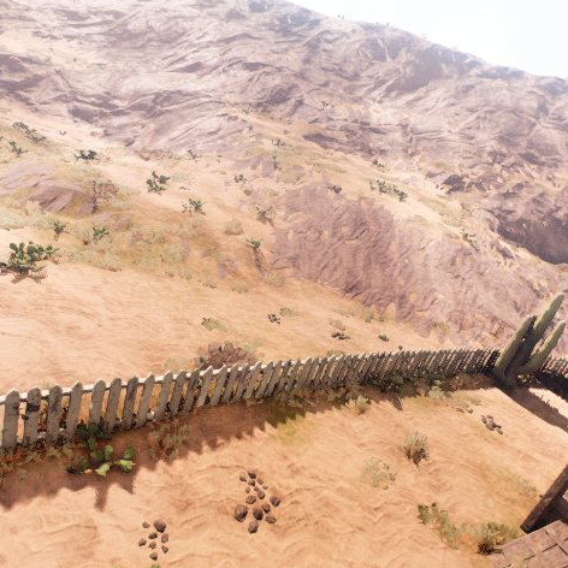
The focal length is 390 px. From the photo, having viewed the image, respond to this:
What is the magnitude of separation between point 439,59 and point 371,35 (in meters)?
8.23

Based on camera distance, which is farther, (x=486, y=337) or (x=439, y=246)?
(x=439, y=246)

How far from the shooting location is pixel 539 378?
14008 mm

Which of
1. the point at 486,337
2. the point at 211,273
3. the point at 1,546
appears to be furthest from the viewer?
the point at 486,337

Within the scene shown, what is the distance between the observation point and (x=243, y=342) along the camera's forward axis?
9.42 m

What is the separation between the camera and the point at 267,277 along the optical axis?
1380 cm

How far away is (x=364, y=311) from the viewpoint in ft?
47.7

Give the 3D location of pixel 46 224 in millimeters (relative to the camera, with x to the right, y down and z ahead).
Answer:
(-7229, -1791, 11826)

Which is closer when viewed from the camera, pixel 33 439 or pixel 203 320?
pixel 33 439

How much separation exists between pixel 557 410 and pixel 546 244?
1639cm

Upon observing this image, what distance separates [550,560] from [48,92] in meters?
39.8

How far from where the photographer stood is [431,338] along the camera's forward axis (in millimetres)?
13962

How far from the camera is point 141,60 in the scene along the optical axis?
126 ft

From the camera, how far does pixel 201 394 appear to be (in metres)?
6.55

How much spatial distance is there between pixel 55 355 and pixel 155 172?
1345 cm

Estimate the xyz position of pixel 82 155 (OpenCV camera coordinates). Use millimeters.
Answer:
(-8990, -5682, 17474)

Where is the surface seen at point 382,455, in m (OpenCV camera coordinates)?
(1.84, 3.23, 7.09)

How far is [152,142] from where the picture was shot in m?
28.3

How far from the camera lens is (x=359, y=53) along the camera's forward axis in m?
42.7

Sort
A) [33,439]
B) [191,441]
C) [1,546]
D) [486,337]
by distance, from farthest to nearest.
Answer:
[486,337] > [191,441] > [33,439] > [1,546]

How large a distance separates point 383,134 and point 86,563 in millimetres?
32930

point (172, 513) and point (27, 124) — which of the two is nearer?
point (172, 513)

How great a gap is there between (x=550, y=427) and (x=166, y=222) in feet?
45.1
